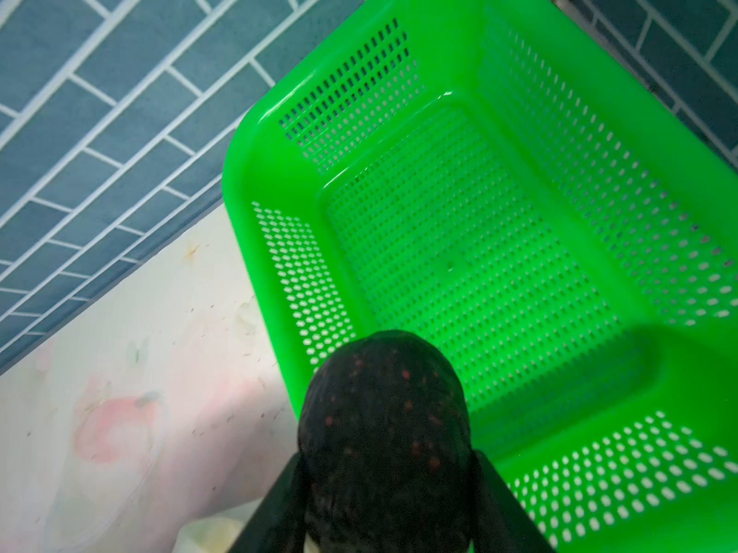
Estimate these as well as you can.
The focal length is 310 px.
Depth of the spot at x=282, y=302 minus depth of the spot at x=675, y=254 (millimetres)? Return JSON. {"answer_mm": 70}
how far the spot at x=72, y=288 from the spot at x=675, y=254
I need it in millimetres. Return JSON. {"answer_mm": 718}
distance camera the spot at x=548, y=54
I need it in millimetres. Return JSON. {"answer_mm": 203}
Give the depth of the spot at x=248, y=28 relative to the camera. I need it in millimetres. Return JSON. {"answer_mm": 303}
